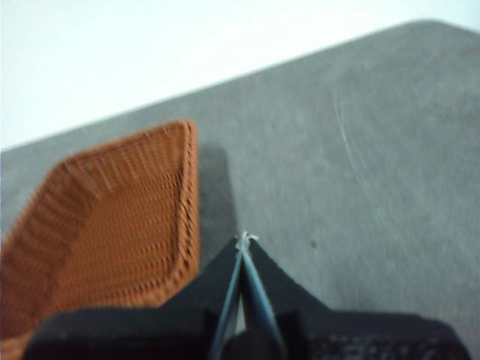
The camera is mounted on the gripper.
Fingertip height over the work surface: 5.4 in
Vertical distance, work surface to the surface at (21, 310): 1.2 in
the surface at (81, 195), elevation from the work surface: 1.2 in
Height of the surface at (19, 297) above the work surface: 1.5 in
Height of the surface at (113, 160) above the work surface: 1.9 in
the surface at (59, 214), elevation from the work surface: 1.7 in
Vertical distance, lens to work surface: 9.1 in
